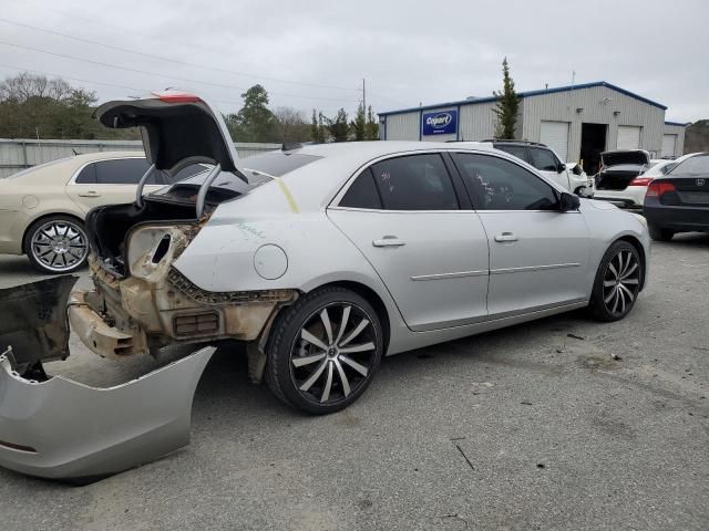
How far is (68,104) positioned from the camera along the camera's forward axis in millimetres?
39750

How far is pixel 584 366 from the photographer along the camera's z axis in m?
4.06

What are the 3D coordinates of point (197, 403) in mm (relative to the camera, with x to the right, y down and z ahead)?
(-956, 841, 3521)

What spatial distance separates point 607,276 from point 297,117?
54328 millimetres

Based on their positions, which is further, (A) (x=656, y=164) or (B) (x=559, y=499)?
(A) (x=656, y=164)

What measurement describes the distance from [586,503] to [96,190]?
6.97 metres

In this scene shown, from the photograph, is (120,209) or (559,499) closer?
(559,499)

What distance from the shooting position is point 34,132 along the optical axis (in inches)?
1393

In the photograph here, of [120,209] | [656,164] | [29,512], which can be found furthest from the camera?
[656,164]

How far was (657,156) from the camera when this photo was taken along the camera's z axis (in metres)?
35.8

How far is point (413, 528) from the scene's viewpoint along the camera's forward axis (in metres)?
2.35

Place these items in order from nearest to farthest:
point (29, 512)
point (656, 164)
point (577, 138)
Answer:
point (29, 512) → point (656, 164) → point (577, 138)

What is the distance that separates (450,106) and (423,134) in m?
2.38

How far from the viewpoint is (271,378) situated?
3.13 m

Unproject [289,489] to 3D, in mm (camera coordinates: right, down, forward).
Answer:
(-296, 1023, 2633)

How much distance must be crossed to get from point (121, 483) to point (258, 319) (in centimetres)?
99

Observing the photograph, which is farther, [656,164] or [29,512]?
[656,164]

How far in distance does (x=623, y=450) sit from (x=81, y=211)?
6.78 metres

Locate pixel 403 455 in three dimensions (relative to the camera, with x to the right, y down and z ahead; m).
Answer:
(0.25, 0.96, 2.91)

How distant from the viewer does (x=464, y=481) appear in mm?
2678

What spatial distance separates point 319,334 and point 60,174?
579 cm

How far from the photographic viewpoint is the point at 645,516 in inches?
95.3

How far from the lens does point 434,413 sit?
11.1 ft
